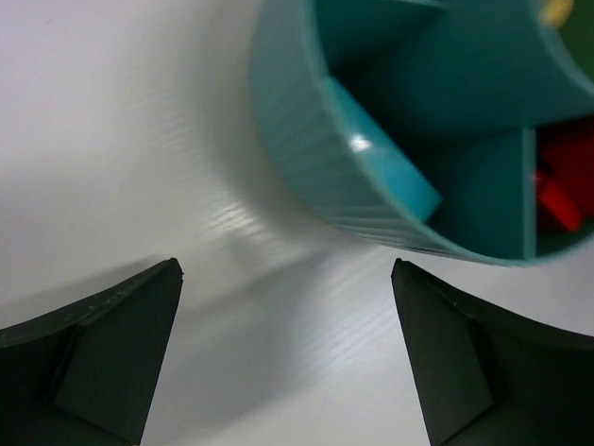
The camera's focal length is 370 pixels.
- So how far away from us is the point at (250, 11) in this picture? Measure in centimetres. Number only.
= 17.9
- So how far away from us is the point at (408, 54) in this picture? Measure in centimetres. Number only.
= 11.4
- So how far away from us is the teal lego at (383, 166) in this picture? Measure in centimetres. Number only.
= 13.2
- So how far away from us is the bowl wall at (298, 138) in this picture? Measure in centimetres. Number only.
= 11.3
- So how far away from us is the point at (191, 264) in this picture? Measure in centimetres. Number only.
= 17.0
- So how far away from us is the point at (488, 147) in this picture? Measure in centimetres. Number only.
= 12.3
